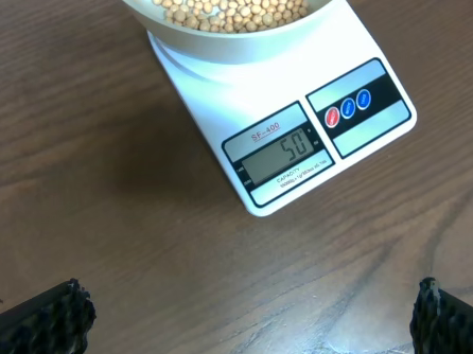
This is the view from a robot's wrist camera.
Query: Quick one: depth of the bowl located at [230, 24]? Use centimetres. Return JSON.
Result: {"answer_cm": 23.6}
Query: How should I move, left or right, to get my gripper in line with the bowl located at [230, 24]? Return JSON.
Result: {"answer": "left"}
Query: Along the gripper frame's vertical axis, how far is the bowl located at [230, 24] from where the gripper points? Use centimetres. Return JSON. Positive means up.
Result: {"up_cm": 6.7}
